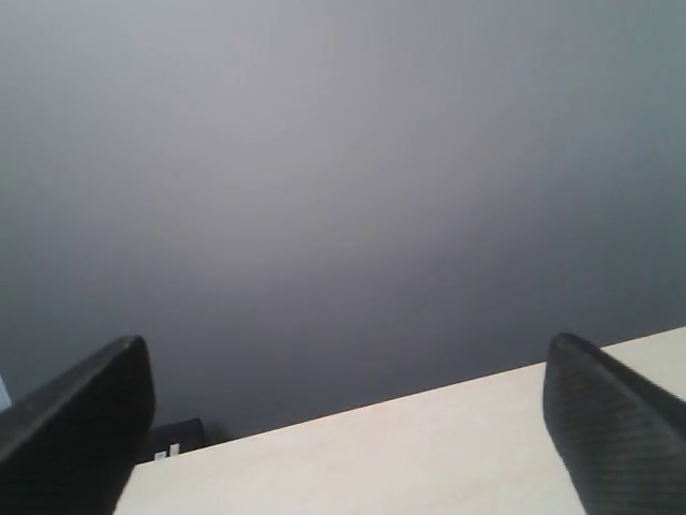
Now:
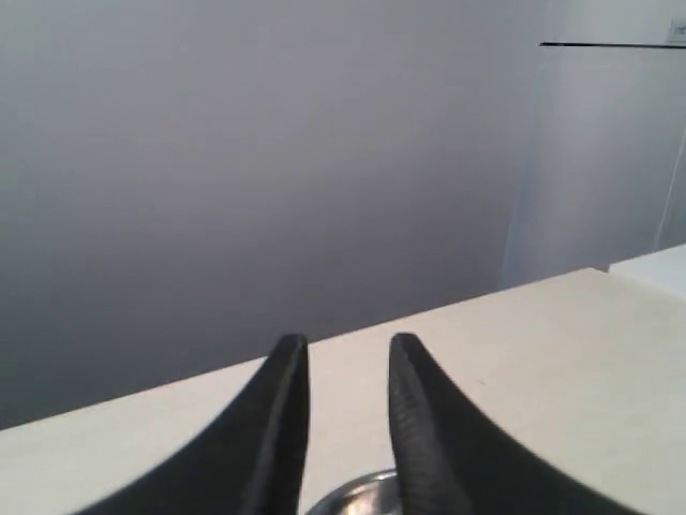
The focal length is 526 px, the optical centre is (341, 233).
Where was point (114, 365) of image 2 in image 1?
[315, 369]
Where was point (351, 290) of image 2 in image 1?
[536, 302]
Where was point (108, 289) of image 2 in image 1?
[309, 303]
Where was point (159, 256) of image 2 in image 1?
[350, 274]
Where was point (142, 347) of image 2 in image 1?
[337, 354]
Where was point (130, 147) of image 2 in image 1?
[325, 178]
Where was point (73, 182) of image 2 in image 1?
[280, 212]
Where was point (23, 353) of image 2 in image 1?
[244, 357]
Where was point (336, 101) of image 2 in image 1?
[519, 113]
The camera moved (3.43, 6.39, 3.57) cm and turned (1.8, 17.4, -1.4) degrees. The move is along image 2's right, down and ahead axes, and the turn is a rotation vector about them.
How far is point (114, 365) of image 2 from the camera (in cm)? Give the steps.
Same point in image 1: (315, 369)
Lens distortion: small
Without the rotation = (315, 369) rotated by (-1.8, -17.4, 1.4) degrees = (142, 394)
Shift in y = 394 - 365 = 29 px
Pixels from centre = 394 - 233 = 161 px
Depth = (focal length * move down - pixels from centre * move ahead) / shift = (526 * 6.39 - 161 * 3.57) / 29 = (3361.14 - 574.77) / 29 = 2786.37 / 29 = 96.1 cm
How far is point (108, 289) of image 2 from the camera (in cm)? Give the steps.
Same point in image 1: (309, 303)
Lens distortion: small
Without the rotation = (309, 303) rotated by (-1.8, -17.4, 1.4) degrees = (138, 323)
Shift in y = 323 - 289 = 34 px
Pixels from centre = 323 - 233 = 90 px
Depth = (focal length * move down - pixels from centre * move ahead) / shift = (526 * 6.39 - 90 * 3.57) / 34 = (3361.14 - 321.3) / 34 = 3039.84 / 34 = 89.4 cm
